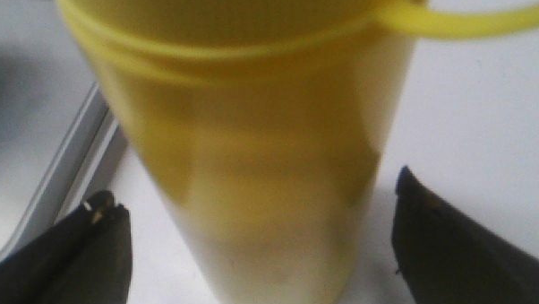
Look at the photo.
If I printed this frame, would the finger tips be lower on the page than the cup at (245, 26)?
Yes.

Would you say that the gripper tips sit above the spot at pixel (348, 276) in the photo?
Yes.

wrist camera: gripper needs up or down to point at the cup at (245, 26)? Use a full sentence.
To point right at the cup at (245, 26), the image-frame shift for the gripper is up.

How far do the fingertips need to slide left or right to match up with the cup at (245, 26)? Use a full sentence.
The lateral offset of the cup at (245, 26) from the gripper fingertips is 0.3 centimetres to the left.

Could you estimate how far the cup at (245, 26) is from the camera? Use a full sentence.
From where the picture was taken, the cup at (245, 26) is about 6.3 centimetres away.

